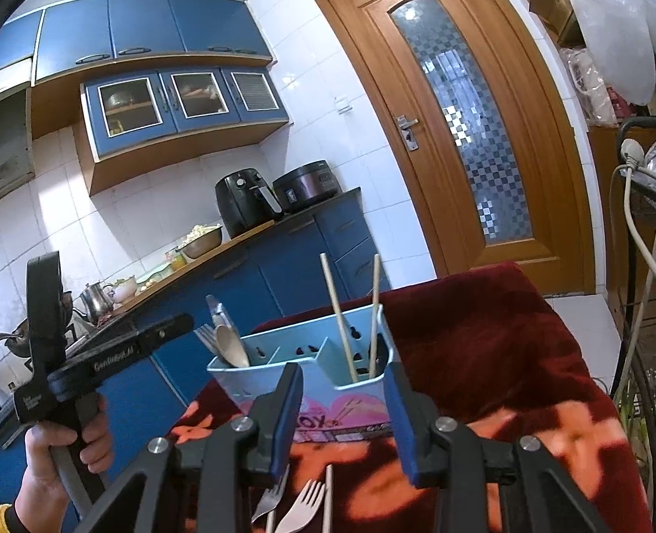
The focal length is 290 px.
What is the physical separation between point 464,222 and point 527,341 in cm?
116.2

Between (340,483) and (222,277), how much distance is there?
76.2 centimetres

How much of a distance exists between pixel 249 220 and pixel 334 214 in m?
0.395

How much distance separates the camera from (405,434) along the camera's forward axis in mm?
77

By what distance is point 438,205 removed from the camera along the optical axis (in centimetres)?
131.3

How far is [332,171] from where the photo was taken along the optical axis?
5.104 feet

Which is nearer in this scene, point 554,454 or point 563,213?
point 554,454

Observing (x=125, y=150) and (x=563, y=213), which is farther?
(x=563, y=213)

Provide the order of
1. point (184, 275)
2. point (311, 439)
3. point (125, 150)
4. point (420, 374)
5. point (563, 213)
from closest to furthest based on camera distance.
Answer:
1. point (311, 439)
2. point (420, 374)
3. point (184, 275)
4. point (125, 150)
5. point (563, 213)

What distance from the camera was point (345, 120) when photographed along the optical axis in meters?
1.379

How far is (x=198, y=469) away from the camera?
6.1 centimetres

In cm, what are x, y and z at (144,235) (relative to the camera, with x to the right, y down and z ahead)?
(-83.0, -16.0, 111.7)

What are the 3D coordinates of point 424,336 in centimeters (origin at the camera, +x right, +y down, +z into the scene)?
(12.8, 9.1, 35.9)

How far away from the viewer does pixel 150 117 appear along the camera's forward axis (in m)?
0.895

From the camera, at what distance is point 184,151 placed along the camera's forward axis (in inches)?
46.86

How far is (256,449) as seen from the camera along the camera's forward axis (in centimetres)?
6.9

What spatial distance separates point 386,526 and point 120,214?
138.8 cm

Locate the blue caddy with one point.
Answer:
[307, 371]
